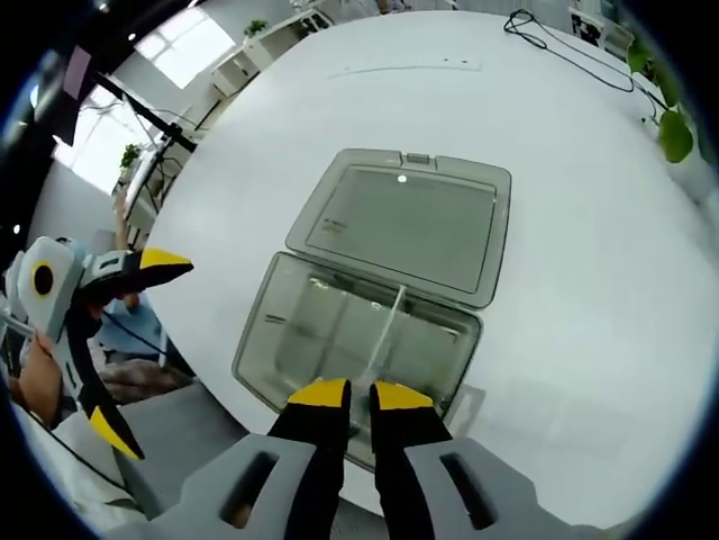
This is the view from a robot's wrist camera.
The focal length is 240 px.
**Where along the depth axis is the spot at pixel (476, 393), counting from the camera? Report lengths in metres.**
0.11m

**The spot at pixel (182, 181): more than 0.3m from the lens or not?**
yes

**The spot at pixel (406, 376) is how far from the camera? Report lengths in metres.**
0.16m

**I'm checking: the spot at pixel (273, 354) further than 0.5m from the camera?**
no

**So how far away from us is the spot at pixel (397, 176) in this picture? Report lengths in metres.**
0.19m

